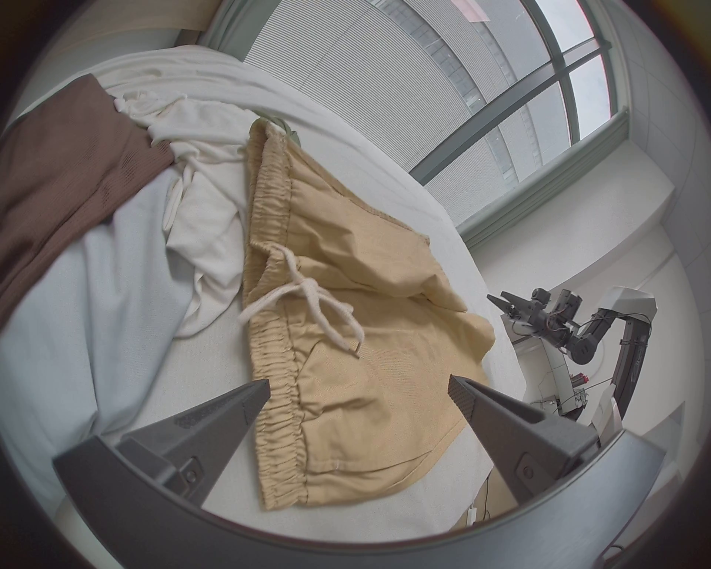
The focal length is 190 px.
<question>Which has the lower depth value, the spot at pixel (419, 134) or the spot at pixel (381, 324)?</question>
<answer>spot at pixel (381, 324)</answer>
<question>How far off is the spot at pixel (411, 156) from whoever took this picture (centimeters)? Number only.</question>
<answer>118.9</answer>
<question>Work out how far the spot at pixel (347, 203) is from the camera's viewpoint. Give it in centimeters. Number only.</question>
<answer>30.2</answer>
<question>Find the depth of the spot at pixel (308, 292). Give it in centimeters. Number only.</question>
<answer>13.0</answer>
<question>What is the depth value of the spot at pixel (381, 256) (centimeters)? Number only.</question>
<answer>21.5</answer>
